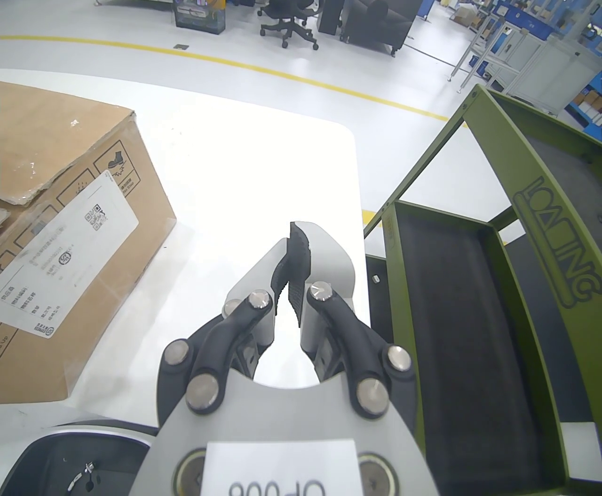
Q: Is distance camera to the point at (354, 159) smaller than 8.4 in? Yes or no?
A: No.
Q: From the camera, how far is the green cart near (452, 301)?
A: It's 21.5 in away.
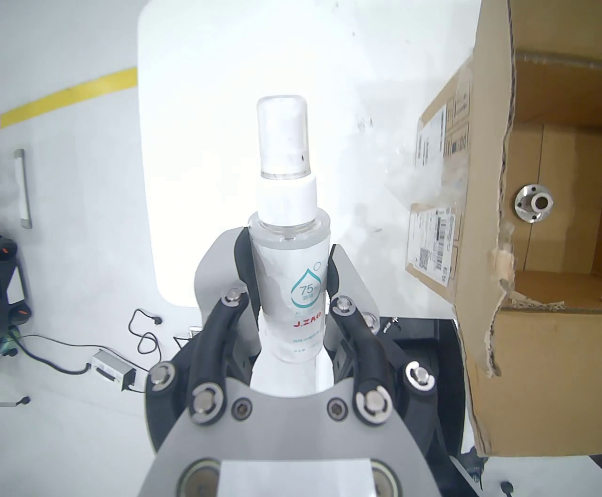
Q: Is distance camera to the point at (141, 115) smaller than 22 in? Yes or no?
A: Yes.
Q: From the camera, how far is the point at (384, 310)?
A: It's 15.1 in away.
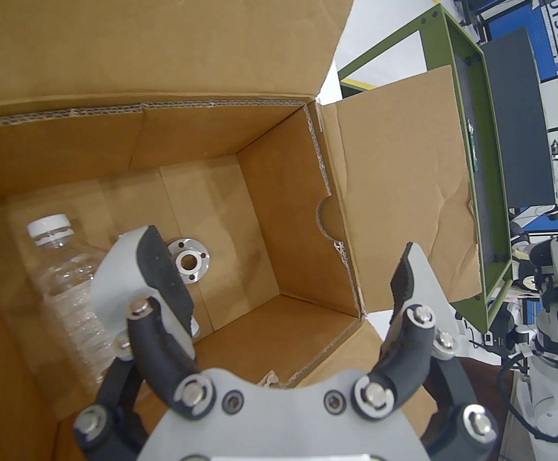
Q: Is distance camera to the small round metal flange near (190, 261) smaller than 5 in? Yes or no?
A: No.
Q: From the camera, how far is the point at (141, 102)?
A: It's 5.4 in away.
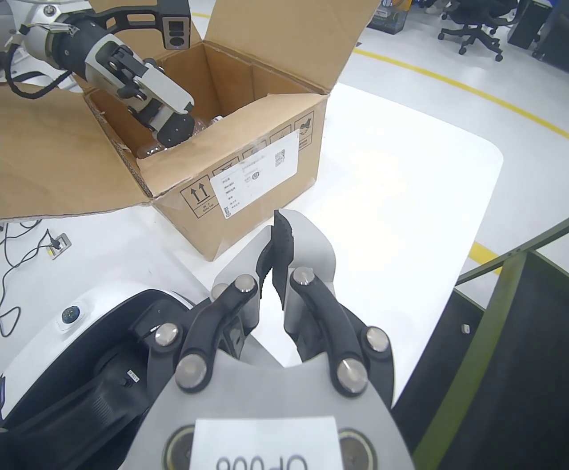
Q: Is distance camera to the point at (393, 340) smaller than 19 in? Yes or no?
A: Yes.
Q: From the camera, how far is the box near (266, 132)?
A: It's 9.1 in away.
